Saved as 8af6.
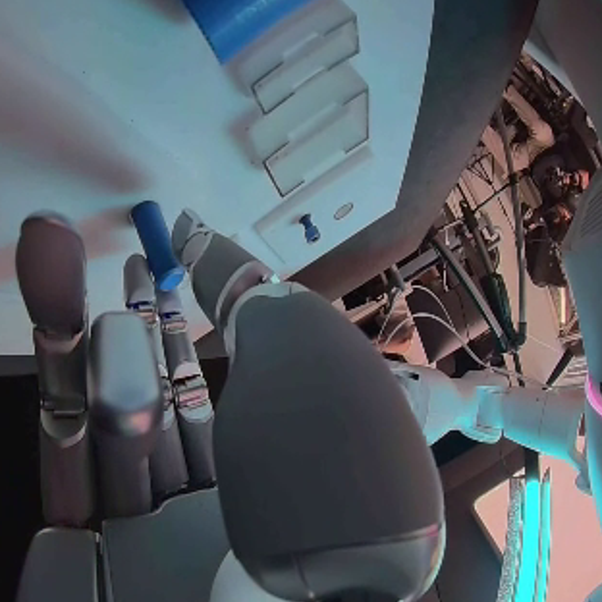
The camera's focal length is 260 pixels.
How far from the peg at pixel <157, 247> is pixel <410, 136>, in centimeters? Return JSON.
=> {"answer_cm": 22.6}
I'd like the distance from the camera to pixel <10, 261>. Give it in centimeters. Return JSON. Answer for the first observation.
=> {"answer_cm": 8.5}
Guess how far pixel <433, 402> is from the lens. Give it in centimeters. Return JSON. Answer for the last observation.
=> {"answer_cm": 39.9}
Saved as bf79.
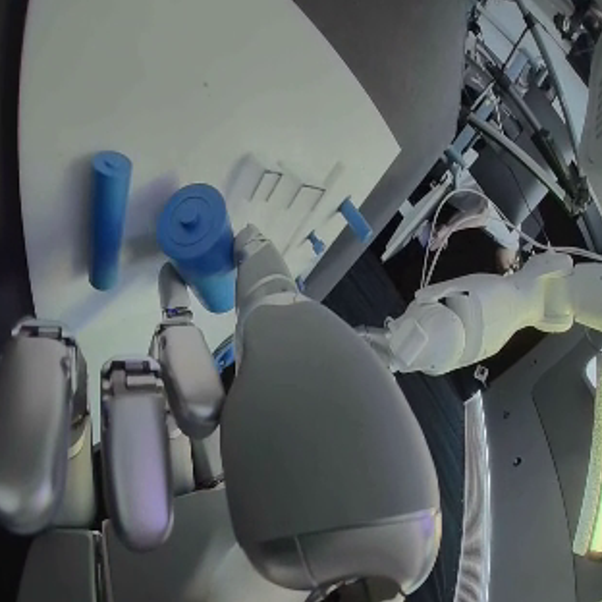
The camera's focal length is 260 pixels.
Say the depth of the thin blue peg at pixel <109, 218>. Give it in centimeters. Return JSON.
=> {"answer_cm": 7.4}
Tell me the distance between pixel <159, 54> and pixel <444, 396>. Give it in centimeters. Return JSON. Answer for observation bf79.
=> {"answer_cm": 282.1}
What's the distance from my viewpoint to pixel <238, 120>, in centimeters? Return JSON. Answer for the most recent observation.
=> {"answer_cm": 11.2}
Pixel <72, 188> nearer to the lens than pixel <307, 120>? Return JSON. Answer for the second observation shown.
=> {"answer": true}
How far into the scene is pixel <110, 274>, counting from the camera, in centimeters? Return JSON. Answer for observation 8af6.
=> {"answer_cm": 15.5}
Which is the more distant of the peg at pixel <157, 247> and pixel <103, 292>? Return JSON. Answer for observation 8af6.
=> {"answer": "pixel <103, 292>"}
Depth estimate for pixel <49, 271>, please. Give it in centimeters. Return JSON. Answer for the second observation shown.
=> {"answer_cm": 7.5}
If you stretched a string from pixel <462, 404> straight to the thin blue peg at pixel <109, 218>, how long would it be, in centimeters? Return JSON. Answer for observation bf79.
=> {"answer_cm": 323.7}
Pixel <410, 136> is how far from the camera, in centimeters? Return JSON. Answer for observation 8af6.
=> {"answer_cm": 22.0}
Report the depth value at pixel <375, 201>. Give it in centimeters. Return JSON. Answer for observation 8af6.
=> {"answer_cm": 30.2}
